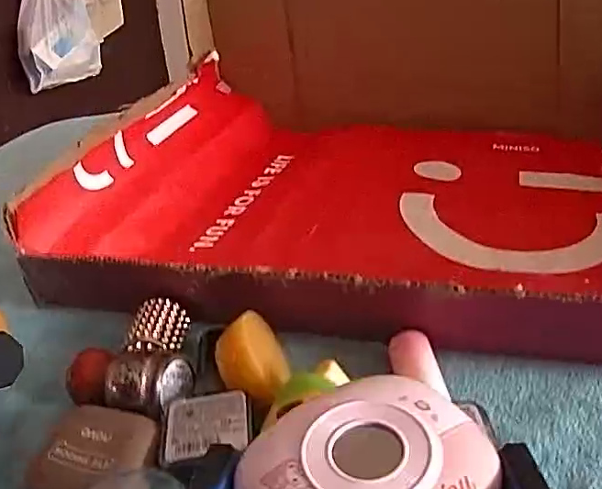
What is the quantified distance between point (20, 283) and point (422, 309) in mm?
260

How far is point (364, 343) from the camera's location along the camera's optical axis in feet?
0.77

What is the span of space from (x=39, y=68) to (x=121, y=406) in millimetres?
1072

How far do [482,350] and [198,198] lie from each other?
0.743ft

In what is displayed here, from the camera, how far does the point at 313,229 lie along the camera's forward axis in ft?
1.04

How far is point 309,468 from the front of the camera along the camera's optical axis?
9.5cm

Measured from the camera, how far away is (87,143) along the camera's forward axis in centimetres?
33.7

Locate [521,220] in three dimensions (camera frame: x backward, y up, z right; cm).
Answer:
(-30.5, 1.6, 12.5)

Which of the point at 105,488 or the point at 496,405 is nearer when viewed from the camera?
the point at 105,488

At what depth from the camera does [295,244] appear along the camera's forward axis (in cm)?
30.7

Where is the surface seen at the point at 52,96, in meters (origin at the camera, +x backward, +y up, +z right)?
(-1.185, 0.351, -0.576)

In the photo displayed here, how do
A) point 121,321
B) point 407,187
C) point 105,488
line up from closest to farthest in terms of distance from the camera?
point 105,488, point 121,321, point 407,187

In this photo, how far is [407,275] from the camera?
0.888ft

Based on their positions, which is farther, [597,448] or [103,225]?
[103,225]

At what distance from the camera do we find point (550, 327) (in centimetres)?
19.2

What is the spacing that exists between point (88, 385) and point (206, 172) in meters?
0.21

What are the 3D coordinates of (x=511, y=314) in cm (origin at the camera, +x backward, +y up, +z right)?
(-19.4, -2.5, 7.6)

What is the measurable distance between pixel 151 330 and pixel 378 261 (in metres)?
0.12

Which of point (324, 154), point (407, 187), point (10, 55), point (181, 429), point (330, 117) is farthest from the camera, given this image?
point (10, 55)

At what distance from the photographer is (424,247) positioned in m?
0.29

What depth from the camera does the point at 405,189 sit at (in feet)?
1.15

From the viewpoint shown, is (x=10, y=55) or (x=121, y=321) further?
(x=10, y=55)

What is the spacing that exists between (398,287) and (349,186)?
6.74 inches
